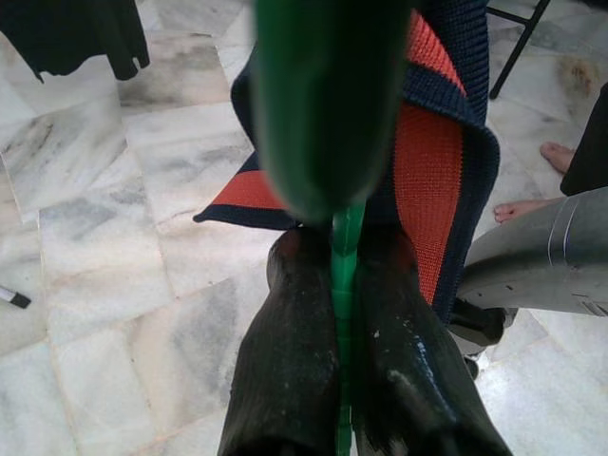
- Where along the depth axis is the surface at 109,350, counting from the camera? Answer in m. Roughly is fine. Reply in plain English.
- About 0.80 m.
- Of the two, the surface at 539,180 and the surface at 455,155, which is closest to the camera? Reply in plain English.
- The surface at 455,155 is nearer the lens.
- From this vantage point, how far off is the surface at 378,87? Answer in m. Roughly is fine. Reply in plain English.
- It's 0.08 m away.
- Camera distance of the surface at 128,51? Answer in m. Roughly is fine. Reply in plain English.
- It's about 0.92 m away.
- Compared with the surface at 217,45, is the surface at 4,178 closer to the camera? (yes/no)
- yes
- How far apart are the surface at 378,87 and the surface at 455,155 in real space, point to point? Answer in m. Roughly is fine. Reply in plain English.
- Roughly 0.02 m.
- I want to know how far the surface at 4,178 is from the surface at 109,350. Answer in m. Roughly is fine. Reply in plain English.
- My estimate is 0.57 m.
